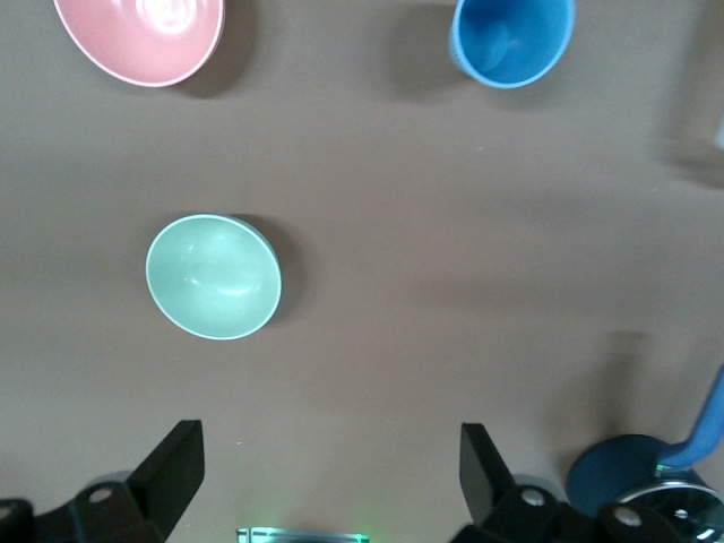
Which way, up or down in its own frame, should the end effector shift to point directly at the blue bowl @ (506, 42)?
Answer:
Go up.
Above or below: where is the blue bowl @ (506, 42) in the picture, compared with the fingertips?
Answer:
In the picture, the blue bowl @ (506, 42) is above the fingertips.
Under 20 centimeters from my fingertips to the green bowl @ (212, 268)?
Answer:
no
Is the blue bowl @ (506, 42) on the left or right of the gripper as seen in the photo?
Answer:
Going by the photo, right.
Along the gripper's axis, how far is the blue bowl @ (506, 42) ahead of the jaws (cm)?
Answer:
Around 26.7 centimeters forward.
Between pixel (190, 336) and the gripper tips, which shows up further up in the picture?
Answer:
Pixel (190, 336) is further up in the picture.
